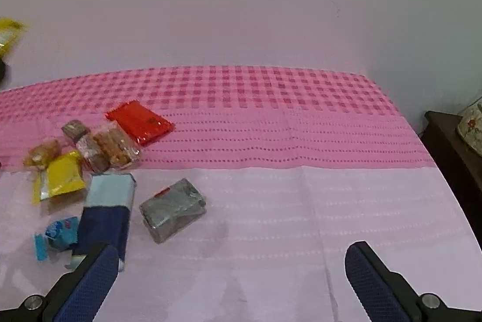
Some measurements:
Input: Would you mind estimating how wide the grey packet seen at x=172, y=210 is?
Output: 4.4 centimeters.
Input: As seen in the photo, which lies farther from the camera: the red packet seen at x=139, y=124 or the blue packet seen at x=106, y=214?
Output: The red packet.
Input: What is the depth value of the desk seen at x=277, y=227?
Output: 27.1 centimeters.
